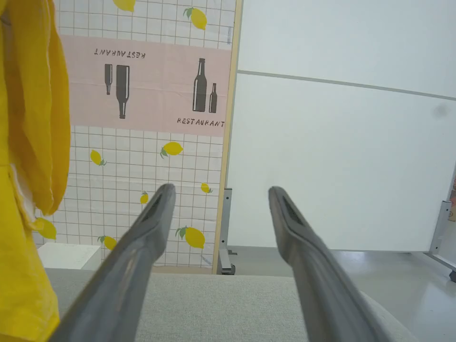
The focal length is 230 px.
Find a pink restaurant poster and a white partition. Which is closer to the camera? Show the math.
Pink restaurant poster: at (147, 90), depth ≈ 81.8 cm
White partition: at (350, 156), depth ≈ 107.8 cm
Compare the depths: 81.8 < 107.8
Closer: pink restaurant poster
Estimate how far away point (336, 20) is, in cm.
96.7
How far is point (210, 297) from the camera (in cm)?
39.5
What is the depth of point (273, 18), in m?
0.959
